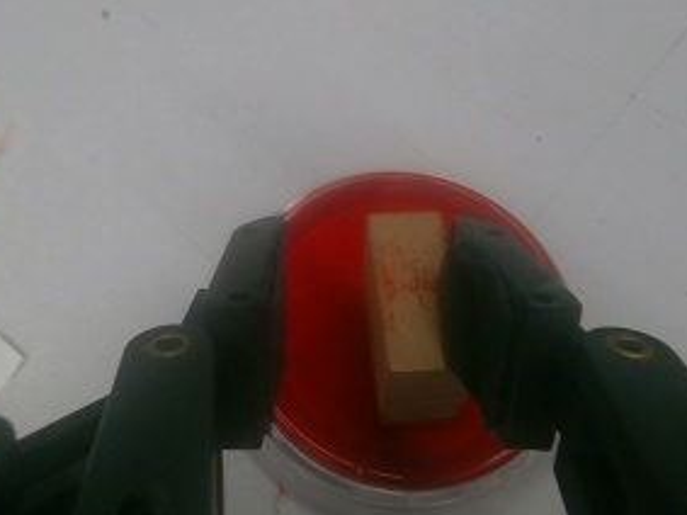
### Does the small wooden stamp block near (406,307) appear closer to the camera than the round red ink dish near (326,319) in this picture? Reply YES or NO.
YES

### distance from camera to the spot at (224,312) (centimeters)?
Depth: 7.4 cm.

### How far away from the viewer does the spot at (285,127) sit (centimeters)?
That's 16.3 cm.

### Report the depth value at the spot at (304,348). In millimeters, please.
Roughly 117 mm.

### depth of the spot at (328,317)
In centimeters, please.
12.1 cm or so.

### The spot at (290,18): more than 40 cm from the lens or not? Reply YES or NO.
NO

